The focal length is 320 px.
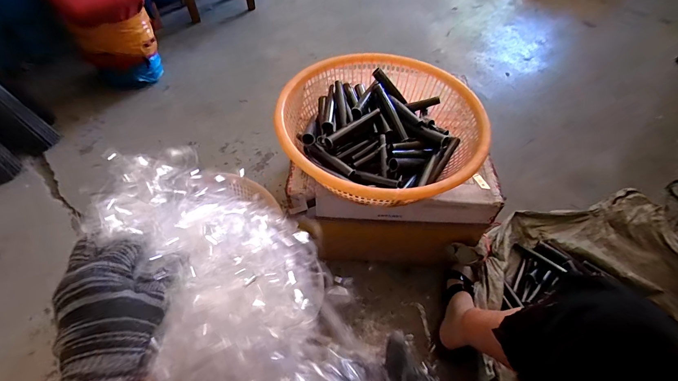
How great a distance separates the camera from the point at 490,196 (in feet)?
2.187

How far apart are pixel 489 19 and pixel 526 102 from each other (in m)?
0.540

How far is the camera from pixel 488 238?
0.874 metres

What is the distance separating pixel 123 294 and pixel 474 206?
607 millimetres

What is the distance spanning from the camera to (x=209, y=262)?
289 millimetres

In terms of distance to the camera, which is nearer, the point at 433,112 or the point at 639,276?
the point at 433,112

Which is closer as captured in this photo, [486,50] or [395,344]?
[395,344]

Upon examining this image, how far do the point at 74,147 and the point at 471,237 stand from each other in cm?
126.1

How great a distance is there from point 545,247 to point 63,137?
1.542 meters

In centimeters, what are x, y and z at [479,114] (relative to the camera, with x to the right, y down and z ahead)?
(27.6, -15.0, 63.8)

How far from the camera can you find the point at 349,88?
0.746m

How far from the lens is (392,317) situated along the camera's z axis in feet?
2.576

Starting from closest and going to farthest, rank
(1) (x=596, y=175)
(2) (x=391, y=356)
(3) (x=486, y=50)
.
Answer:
(2) (x=391, y=356) < (1) (x=596, y=175) < (3) (x=486, y=50)

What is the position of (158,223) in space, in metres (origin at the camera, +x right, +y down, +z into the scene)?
(-0.165, 0.030, 0.297)

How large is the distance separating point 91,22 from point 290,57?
66.1cm

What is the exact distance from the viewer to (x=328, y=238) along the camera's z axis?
0.858 metres

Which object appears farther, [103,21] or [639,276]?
[103,21]

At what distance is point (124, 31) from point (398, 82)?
963 mm

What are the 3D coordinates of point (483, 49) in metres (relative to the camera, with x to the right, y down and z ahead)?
(0.663, -0.648, 1.485)

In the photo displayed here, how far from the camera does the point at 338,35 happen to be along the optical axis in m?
1.594

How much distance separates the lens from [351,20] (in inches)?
61.05

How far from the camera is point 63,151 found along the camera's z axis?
106.8 cm

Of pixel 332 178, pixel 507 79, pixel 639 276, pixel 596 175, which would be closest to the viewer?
pixel 332 178
